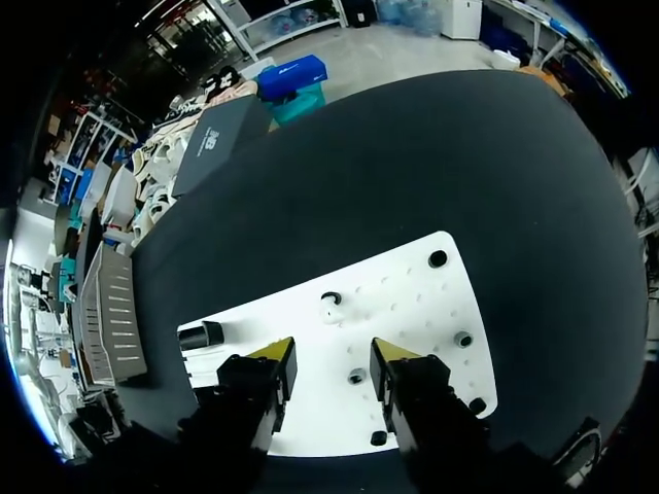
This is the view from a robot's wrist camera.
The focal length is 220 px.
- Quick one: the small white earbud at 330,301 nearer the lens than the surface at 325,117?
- yes
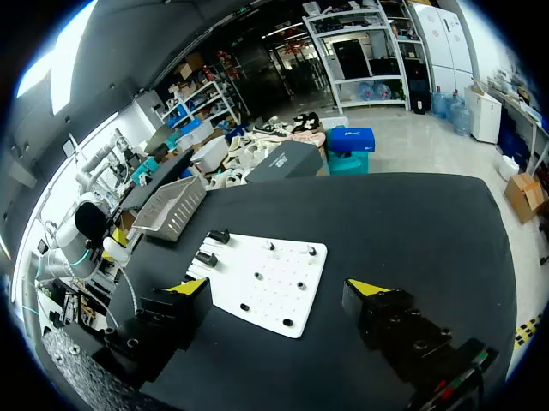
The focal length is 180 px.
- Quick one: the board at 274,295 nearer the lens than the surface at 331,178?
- yes
